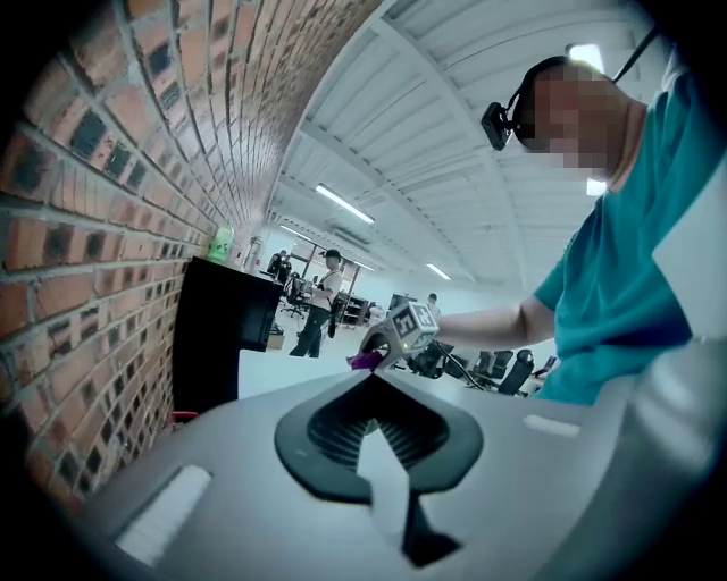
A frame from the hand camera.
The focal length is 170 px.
measured depth of the surface at (374, 160) (metres): 2.06
measured depth of the surface at (493, 361) (metres): 2.91
measured depth of the surface at (347, 153) (metres): 1.96
measured depth of the surface at (248, 334) (metres): 0.66
measured depth of the surface at (297, 244) (metres): 4.71
measured depth of the surface at (459, 198) (metres): 2.20
the surface at (351, 218) distance from lens (metres): 3.93
the surface at (493, 361) / the surface at (351, 218) distance (metres): 4.48
